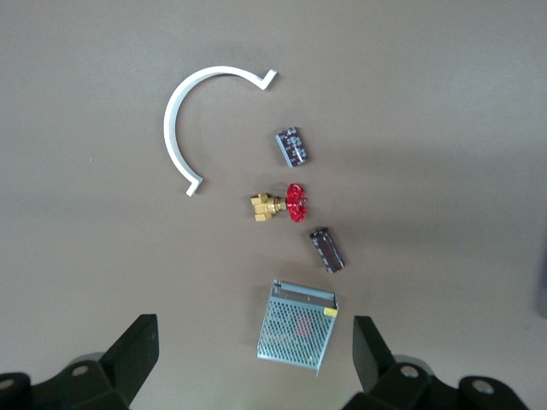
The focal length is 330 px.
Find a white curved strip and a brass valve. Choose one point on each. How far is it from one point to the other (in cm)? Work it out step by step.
White curved strip: at (169, 120), depth ≈ 43.2 cm
Brass valve: at (267, 205), depth ≈ 45.4 cm
Gap across the image ≈ 16.9 cm
Depth gap = 45.4 - 43.2 = 2.2 cm
Total distance = √(gap across the image² + depth gap²) = √(16.9² + 2.2²) = 17.0 cm
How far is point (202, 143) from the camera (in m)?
0.460
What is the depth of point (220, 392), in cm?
57.7
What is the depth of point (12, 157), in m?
0.478
